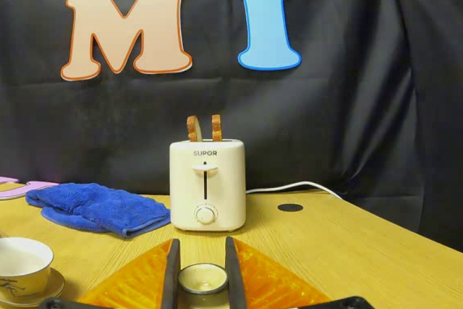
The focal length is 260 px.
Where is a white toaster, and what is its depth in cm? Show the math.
Pixel: (206, 163)
Endpoints: (169, 185), (245, 184)
Apparent span = √((245 − 169)² + (185 − 184)²) = 76 px
True span ≈ 13.1 cm
Distance from the camera = focal length × true span ÷ apparent span = 260 × 13.1 ÷ 76 = 44.8 cm
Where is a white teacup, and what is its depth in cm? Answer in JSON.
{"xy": [11, 261], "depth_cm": 17.4}
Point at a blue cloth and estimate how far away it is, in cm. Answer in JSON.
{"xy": [84, 206], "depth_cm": 48.3}
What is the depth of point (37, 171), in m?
0.737
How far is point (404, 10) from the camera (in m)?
0.534
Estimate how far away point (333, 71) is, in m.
0.628
